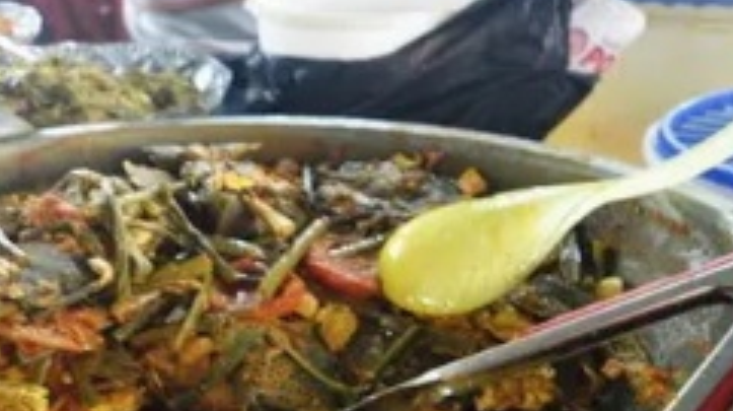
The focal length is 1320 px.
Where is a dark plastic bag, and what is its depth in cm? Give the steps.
Location: (445, 71)
Opposite edges: (226, 101), (567, 53)
Span in pixels = √((567 − 226)² + (101 − 53)²) = 344 px
Actual span ≈ 20.4 cm
Distance = focal length × actual span / span in pixels = 1320 × 20.4 / 344 = 78.3 cm
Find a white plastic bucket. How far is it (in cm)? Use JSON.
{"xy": [707, 22], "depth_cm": 80.1}
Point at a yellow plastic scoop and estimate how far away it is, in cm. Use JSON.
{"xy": [527, 226], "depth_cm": 55.0}
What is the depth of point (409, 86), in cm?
78.3
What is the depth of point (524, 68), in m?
0.78
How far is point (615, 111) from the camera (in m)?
0.87
